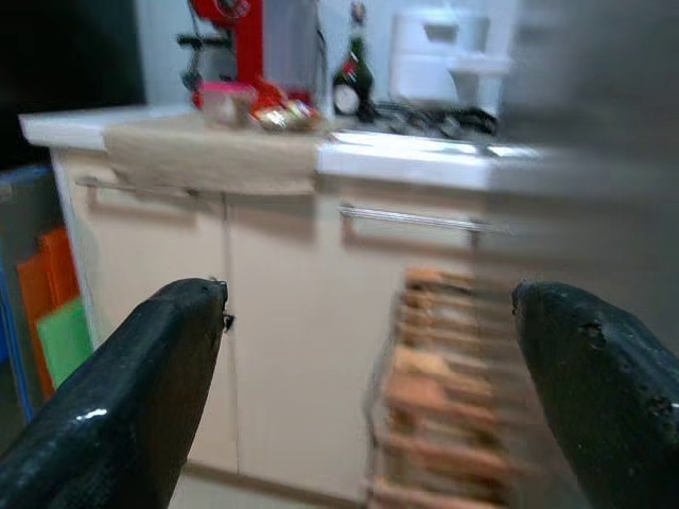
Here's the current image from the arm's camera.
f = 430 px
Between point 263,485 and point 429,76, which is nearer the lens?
point 429,76

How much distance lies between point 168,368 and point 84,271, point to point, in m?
0.858 metres

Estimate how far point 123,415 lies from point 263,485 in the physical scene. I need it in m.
1.030 metres

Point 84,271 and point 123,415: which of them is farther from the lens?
point 84,271

